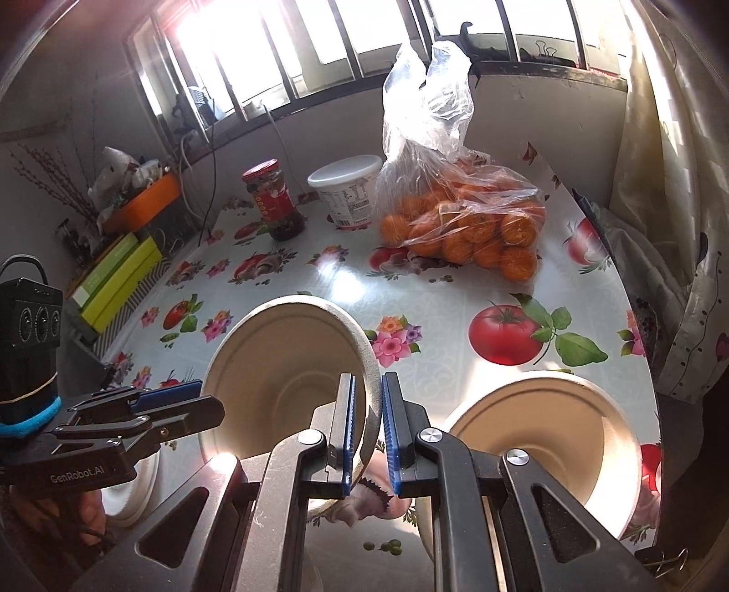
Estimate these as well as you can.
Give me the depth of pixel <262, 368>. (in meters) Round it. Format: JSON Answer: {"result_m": 0.18}
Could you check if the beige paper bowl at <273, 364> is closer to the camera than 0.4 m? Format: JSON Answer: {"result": true}
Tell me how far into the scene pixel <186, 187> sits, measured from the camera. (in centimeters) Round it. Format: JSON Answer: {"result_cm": 62}
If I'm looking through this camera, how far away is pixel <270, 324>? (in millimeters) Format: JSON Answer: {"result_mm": 174}
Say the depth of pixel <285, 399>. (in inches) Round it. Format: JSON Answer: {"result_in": 7}
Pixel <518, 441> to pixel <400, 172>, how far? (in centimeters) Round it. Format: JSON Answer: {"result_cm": 29}
